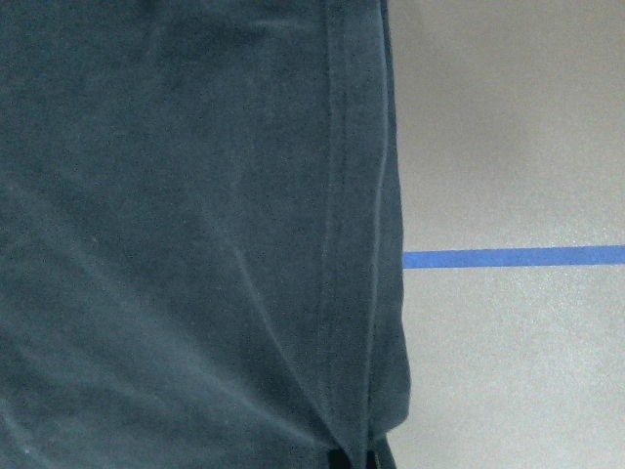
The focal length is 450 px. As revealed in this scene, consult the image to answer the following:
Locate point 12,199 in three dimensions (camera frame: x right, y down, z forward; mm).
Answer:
(-152, -17, 227)

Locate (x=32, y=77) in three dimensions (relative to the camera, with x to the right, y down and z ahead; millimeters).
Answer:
(-132, -73, 211)

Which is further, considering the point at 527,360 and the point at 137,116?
the point at 527,360

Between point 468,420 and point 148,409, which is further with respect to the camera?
point 468,420

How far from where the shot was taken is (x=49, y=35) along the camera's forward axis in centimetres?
20.4

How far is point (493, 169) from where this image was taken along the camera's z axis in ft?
0.691

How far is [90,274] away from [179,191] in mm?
66

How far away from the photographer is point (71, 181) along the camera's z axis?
21.8 centimetres

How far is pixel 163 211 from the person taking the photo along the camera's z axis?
20.5 centimetres

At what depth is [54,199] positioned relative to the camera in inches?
8.73

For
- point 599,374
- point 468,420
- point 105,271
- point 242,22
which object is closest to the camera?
point 242,22

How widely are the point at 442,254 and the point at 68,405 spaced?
20.9cm

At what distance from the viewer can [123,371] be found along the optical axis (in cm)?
22.4

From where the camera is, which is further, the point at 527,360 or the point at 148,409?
the point at 527,360

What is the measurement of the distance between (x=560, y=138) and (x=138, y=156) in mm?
189

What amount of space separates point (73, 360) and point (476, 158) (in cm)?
22.3

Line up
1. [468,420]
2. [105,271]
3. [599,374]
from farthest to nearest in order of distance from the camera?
[468,420] → [599,374] → [105,271]

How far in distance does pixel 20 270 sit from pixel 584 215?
11.02 inches

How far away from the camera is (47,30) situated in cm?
20.3

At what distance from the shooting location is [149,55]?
7.80 inches

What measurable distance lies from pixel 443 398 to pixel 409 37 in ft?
0.666

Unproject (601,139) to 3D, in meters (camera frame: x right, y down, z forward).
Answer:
(0.125, -0.041, 0.196)

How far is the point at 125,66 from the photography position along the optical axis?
0.201 meters
